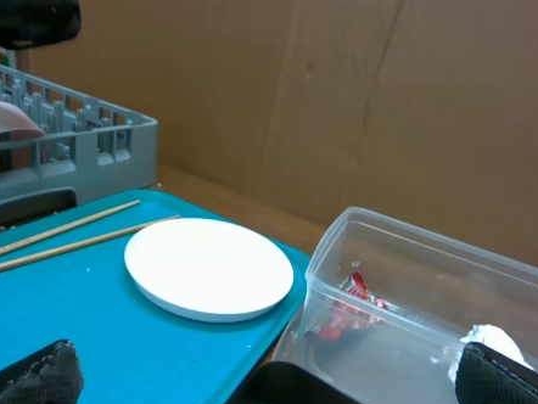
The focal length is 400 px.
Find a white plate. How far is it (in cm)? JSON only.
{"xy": [209, 269], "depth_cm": 45.1}
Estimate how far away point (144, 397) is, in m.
0.291
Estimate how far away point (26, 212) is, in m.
0.465
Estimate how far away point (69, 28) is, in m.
0.376
